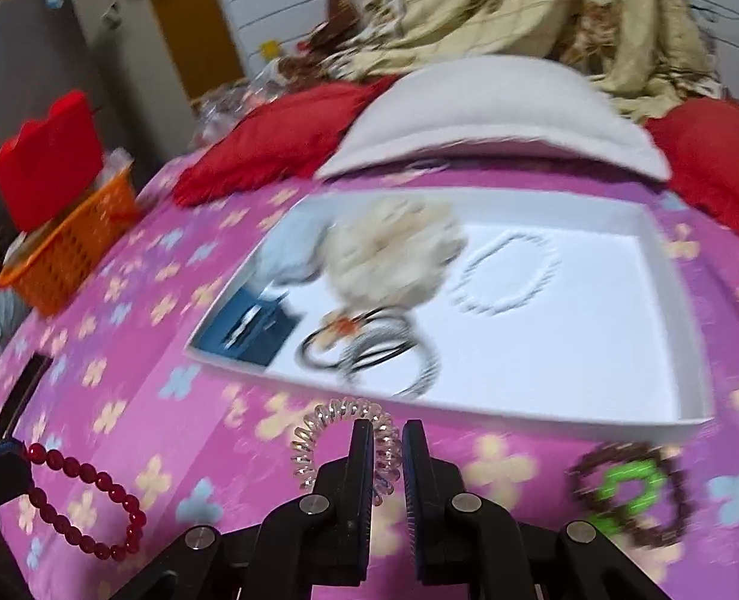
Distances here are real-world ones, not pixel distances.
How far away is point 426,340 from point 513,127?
0.28 meters

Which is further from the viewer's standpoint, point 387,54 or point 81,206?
point 387,54

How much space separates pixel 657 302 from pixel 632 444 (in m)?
0.12

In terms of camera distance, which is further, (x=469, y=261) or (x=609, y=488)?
(x=469, y=261)

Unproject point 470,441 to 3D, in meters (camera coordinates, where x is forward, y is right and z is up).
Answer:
(0.183, 0.054, -0.075)

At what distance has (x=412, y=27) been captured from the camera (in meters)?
0.76

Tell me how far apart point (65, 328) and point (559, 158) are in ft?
2.35

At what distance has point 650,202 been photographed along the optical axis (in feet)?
0.96

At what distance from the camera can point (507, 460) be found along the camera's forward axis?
0.556ft

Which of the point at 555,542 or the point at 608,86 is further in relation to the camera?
the point at 608,86

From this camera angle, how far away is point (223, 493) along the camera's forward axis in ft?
0.63

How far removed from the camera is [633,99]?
639mm

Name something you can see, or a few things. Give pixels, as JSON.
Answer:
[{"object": "green hair tie", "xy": [631, 491]}, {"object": "clear spiral hair tie", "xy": [344, 440]}, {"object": "dark bead bracelet", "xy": [670, 518]}]

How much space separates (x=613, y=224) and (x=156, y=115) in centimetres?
181.1

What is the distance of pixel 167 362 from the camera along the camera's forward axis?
0.962 ft

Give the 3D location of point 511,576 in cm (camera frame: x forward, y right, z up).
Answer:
(4.8, 2.5, -4.9)

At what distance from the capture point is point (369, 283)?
0.26 metres

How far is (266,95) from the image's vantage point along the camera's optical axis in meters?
0.87
